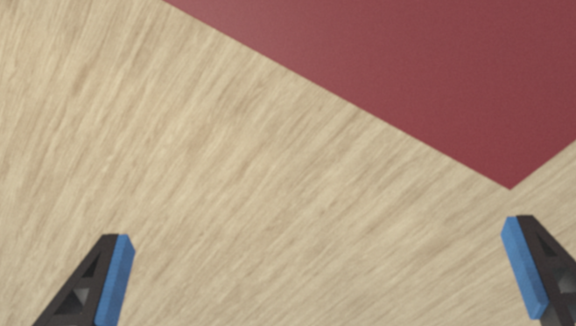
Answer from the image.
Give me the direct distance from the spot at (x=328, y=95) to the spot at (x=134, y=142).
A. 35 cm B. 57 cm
B.
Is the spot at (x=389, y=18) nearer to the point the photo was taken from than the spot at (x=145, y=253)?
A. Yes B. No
A.
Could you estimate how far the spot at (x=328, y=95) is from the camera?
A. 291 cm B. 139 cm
B.
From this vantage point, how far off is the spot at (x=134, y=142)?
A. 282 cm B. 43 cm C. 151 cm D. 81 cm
C.
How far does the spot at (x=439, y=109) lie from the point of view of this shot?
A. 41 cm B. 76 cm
A.
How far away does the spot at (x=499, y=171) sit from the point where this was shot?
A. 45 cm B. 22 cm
A.
